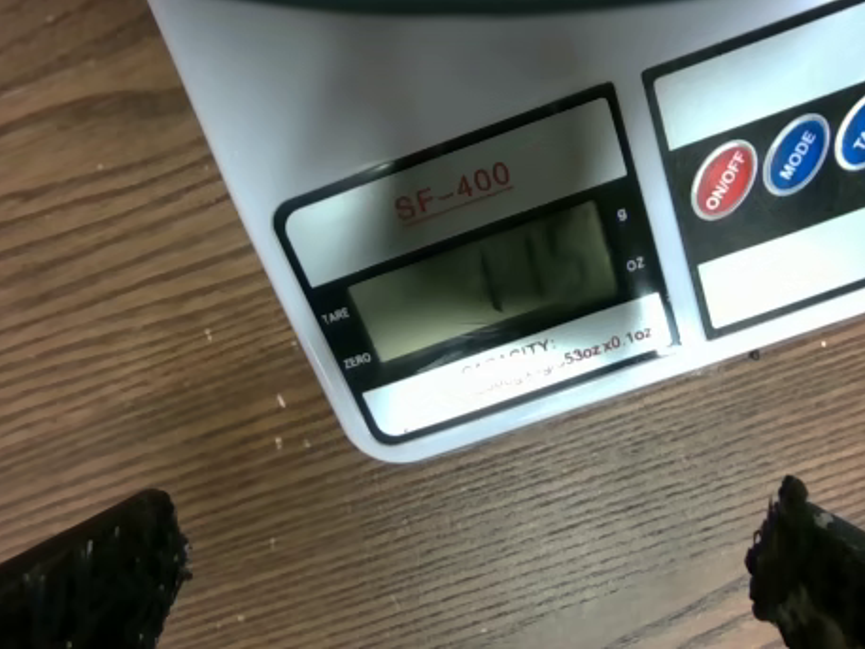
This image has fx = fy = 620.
the scale at pixel <575, 199> distance from lens (inches)	5
required lateral move for the scale at pixel <575, 199>	right
